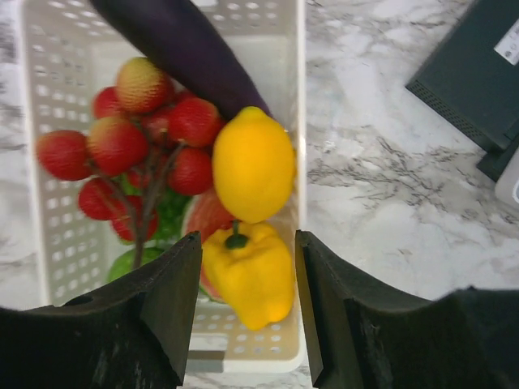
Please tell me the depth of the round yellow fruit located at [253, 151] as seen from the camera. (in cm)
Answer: 22.0 cm.
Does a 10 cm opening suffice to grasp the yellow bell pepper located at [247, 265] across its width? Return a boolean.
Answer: True
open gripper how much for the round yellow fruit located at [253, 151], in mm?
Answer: 71 mm.
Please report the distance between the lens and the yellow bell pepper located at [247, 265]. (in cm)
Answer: 24.6 cm.
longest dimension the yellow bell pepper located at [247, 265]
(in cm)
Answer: 9.0 cm.
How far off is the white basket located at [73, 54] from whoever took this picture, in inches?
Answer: 11.0 in.
